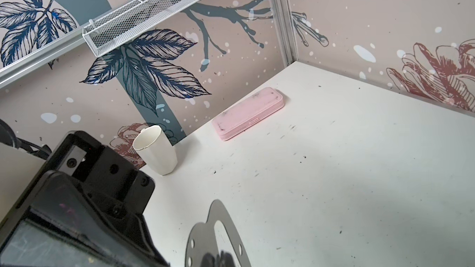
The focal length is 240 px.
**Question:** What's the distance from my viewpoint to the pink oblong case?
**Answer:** Approx. 66 cm

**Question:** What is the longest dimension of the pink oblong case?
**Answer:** Approx. 20 cm

